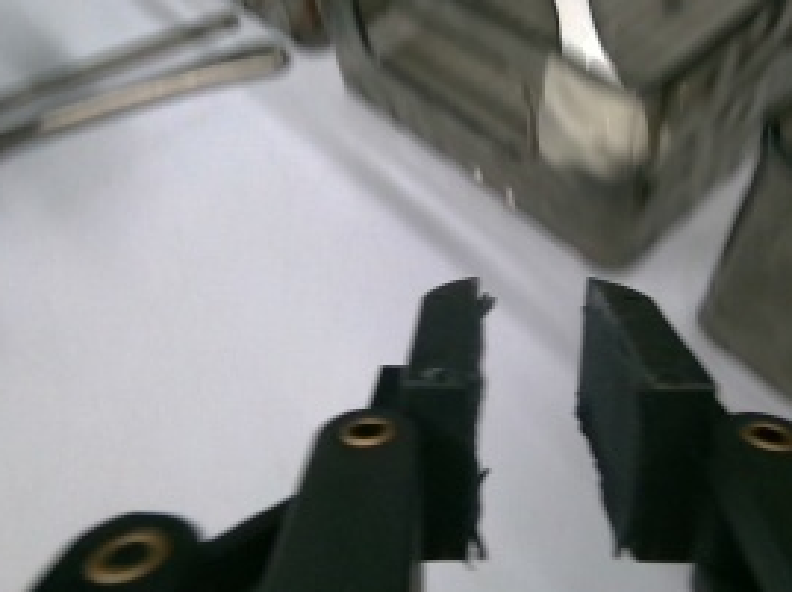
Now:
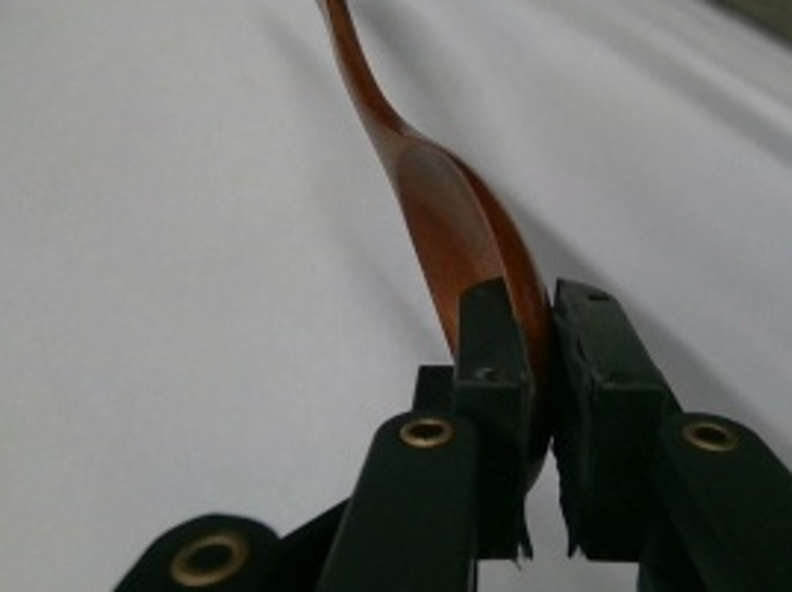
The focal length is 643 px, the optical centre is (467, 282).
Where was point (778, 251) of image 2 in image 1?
out of view
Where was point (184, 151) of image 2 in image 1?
hidden
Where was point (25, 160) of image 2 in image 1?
[7, 573]
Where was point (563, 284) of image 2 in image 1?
on the gripper
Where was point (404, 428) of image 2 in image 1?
on the gripper
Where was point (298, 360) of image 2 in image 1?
out of view
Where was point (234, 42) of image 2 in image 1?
[266, 418]
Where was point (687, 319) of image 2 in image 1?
out of view
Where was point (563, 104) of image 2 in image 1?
hidden
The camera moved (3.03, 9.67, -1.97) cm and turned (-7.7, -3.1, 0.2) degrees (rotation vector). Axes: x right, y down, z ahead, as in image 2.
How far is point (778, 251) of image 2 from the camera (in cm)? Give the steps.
Match in image 1: out of view, so can't triangulate
Depth ≈ 15.3 cm
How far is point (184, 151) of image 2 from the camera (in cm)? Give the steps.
Match in image 1: hidden, so can't triangulate
Depth ≈ 20.0 cm
